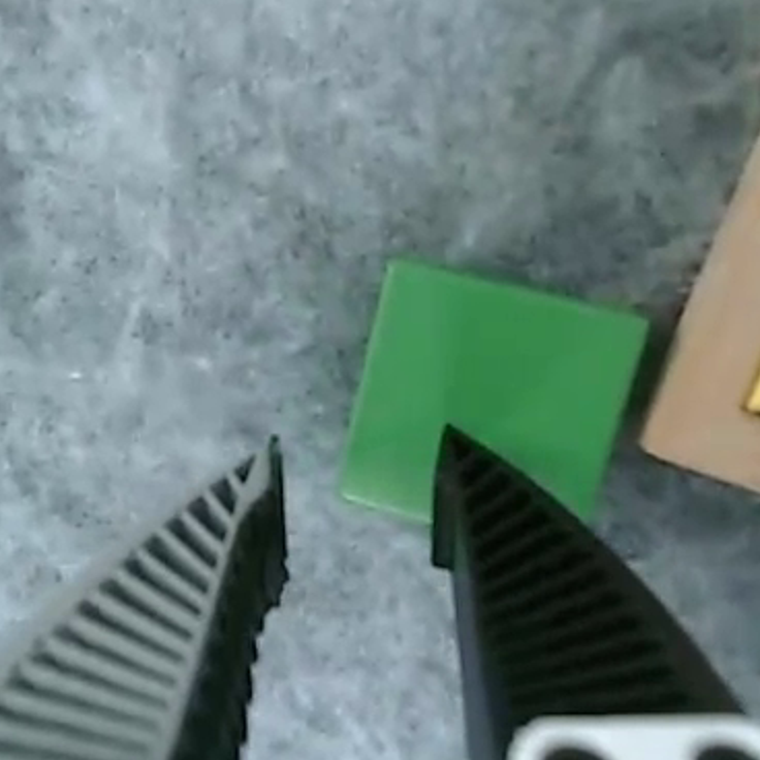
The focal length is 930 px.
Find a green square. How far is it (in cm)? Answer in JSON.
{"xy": [529, 370], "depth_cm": 12.5}
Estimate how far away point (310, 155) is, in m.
0.134
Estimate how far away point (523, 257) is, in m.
0.132
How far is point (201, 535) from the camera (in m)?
0.105
